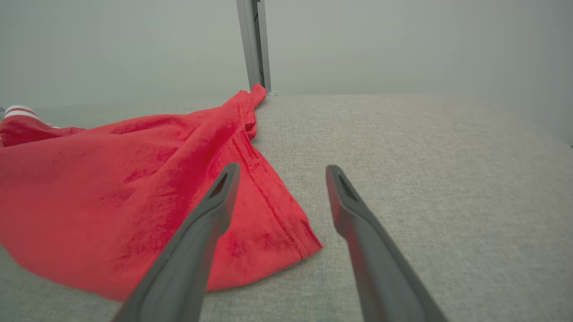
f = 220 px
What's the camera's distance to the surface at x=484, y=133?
approximately 245 mm

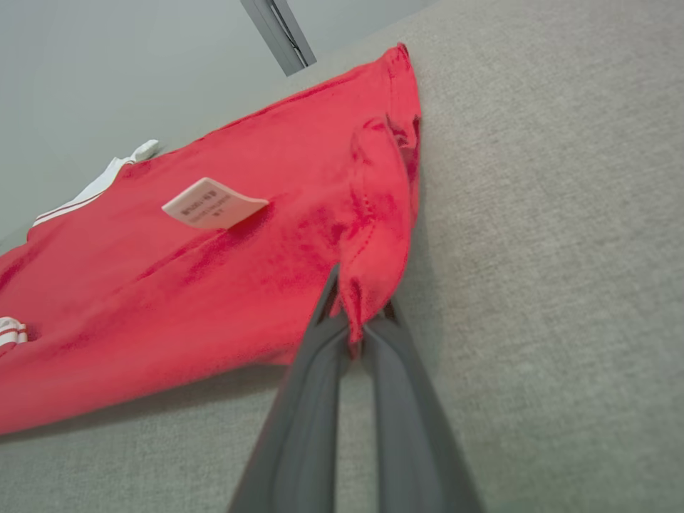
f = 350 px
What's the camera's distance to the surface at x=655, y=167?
approximately 119 mm

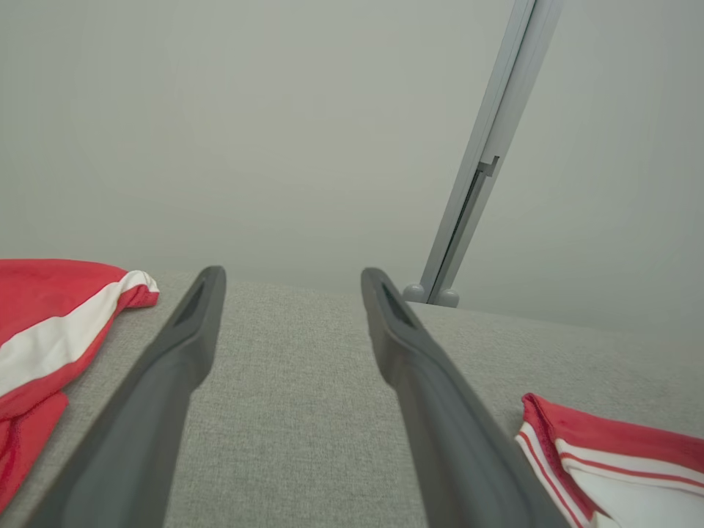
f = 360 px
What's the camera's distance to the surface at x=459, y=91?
approximately 583 mm

